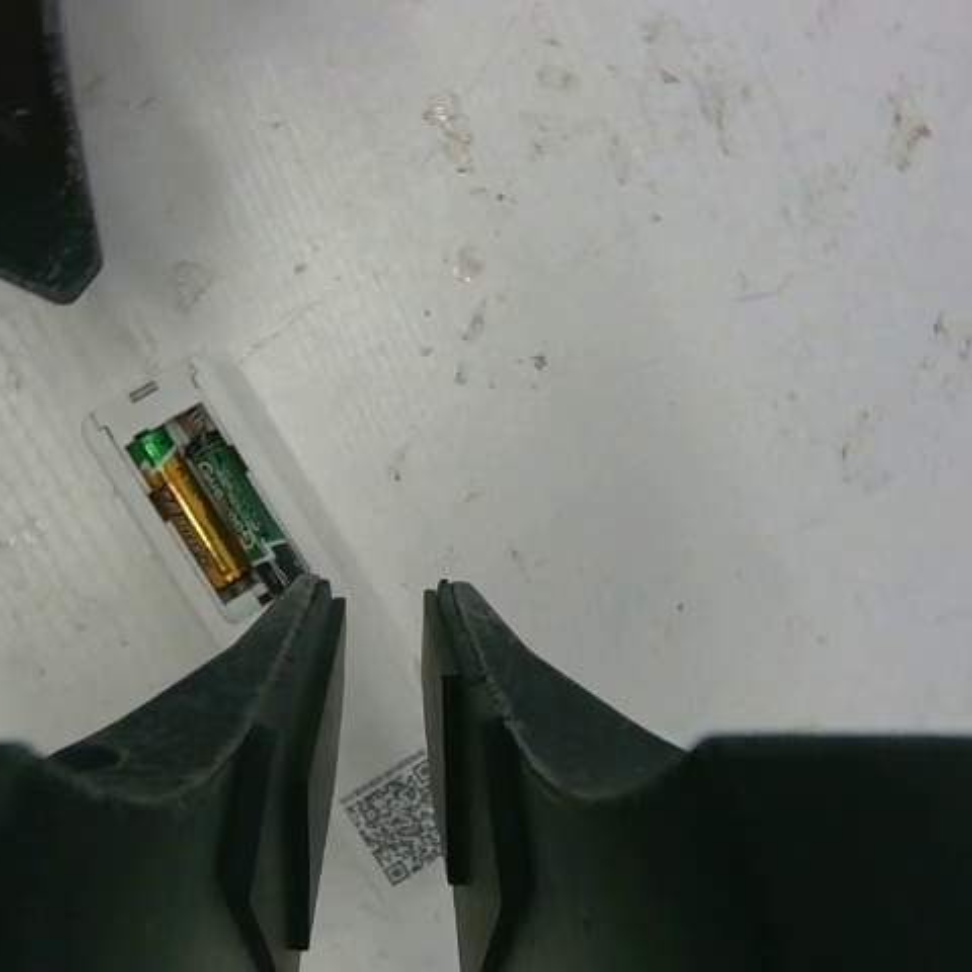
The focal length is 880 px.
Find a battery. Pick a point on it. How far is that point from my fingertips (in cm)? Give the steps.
Where the fingertips would meet: pixel (380, 592), depth ≈ 14.9 cm
Battery: pixel (175, 495), depth ≈ 21.1 cm
Forward = object depth - fingertip depth = 21.1 - 14.9 = 6.2 cm
Right of the fingertips ≈ -5.1 cm
Down from the fingertips ≈ -1.6 cm
Total distance = √(forward² + right² + down²) = √(6.2² + (-5.1)² + (-1.6)²) = 8.2 cm
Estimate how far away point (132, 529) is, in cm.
22.9
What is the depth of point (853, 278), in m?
0.253
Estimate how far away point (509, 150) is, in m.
0.236
